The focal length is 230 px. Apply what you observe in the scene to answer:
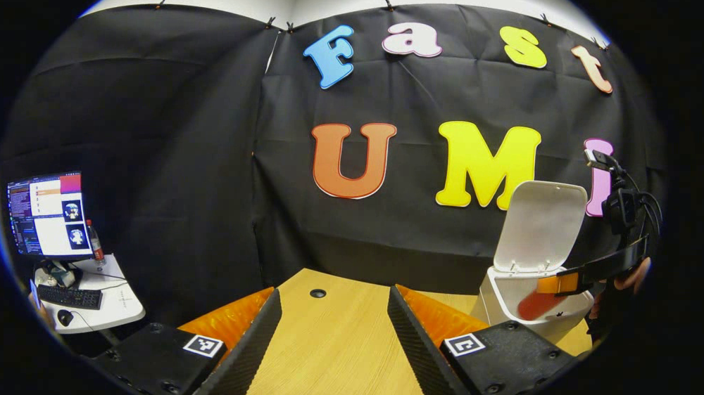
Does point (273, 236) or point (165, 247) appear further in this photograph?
point (273, 236)

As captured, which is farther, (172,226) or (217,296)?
(217,296)

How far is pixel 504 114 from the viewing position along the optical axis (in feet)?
1.821

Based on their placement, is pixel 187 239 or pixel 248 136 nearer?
pixel 187 239

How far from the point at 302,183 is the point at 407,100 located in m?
0.510

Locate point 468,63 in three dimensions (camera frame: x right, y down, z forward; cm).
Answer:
(42.8, -54.3, 58.4)

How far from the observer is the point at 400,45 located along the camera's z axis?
2.204 feet

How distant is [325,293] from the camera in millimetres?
623

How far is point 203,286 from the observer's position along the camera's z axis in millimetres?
605

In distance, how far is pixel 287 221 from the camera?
0.852 metres

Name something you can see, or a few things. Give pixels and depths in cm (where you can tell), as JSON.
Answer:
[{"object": "monitor", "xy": [48, 215]}, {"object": "bin", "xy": [489, 296], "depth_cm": 28.1}, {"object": "red can", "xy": [533, 306]}, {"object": "wooden desk", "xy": [327, 362], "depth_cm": 34.8}]

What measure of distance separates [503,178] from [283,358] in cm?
79.6

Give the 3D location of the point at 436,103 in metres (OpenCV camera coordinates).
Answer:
(0.285, -0.354, 0.648)

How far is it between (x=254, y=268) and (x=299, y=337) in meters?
0.494

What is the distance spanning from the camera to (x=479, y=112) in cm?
59.1

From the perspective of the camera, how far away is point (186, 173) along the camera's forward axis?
572 millimetres

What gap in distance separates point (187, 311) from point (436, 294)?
88.7cm

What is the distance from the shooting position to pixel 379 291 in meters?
0.656
